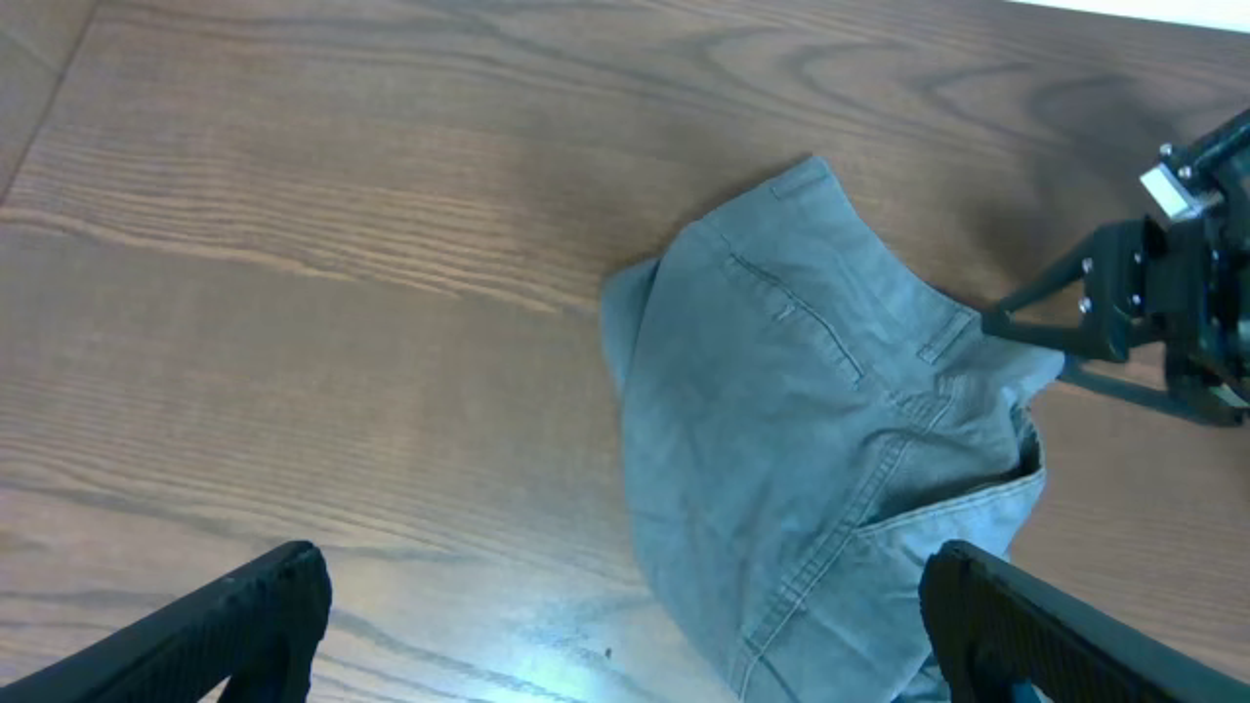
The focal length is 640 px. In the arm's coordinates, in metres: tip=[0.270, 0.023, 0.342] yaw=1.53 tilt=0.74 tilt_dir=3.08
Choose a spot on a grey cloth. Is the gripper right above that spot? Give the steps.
Grey cloth: pixel (831, 448)
Spot straight below the gripper: (615, 546)
Offset right in the picture ≈ 0.148 m
Offset up in the picture ≈ 0.067 m
Picture right, in the arm's axes = (cos(yaw), sin(yaw)) = (cos(1.53), sin(1.53)) = (0.041, 0.999)
Picture up, in the arm's axes = (-sin(yaw), cos(yaw)) = (-0.999, 0.041)
Move = offset right * picture right + offset up * picture up = 0.148 * (0.041, 0.999) + 0.067 * (-0.999, 0.041) = (-0.061, 0.151) m
Target = tip + move = (0.270, 0.023) + (-0.061, 0.151) = (0.209, 0.174) m
Length of the move = sqrt((-0.061)^2 + 0.151^2) = 0.163 m
Lined up (within 0.02 m)? 0.163 >= 0.02, so no
